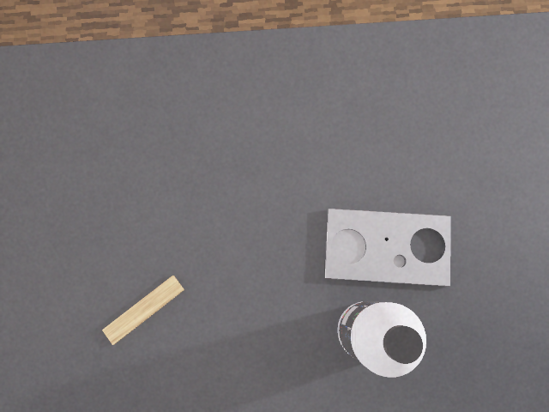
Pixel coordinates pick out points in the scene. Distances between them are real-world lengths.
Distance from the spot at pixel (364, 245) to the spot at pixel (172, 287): 0.23 m
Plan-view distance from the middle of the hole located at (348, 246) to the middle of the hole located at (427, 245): 0.09 m
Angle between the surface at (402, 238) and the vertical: 90°
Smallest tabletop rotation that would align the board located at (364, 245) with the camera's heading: 85°
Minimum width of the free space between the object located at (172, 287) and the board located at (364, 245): 0.17 m
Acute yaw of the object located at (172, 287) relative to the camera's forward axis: 54°
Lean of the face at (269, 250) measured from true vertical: 90°
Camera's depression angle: 80°
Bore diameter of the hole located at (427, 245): 0.04 m
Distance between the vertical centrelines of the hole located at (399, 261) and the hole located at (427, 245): 0.04 m
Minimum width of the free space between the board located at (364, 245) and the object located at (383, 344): 0.02 m
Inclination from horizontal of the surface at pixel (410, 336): 0°
